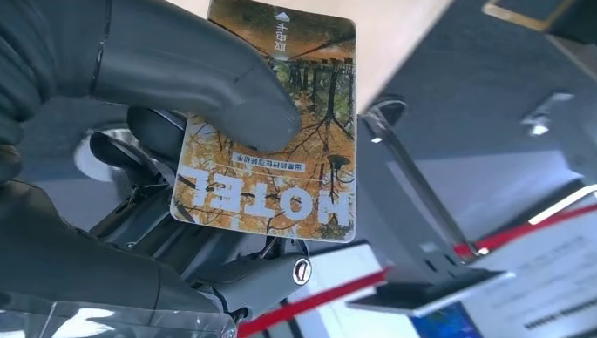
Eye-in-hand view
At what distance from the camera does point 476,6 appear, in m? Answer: 1.797 metres
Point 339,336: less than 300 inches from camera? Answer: yes
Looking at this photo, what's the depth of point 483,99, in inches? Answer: 100.8 inches
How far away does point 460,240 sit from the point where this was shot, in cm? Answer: 171.4 centimetres
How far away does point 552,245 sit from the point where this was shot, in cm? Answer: 595.7 centimetres
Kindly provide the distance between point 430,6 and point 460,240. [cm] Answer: 144.3 centimetres
